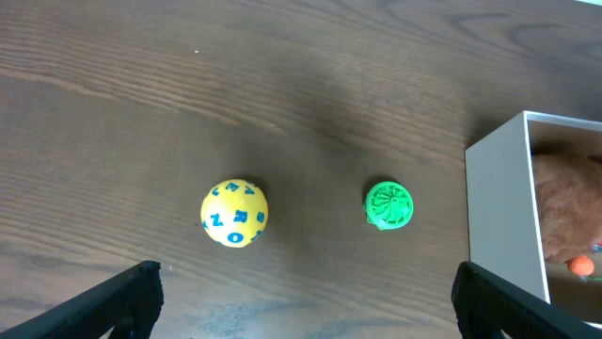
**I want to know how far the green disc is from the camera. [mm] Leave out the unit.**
326

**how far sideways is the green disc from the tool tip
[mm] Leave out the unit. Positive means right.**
+90

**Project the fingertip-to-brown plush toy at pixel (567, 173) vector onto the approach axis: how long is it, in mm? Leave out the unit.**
198

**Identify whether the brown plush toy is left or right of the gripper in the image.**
right

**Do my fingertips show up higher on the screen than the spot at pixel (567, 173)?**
no

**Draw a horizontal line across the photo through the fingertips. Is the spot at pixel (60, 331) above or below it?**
below

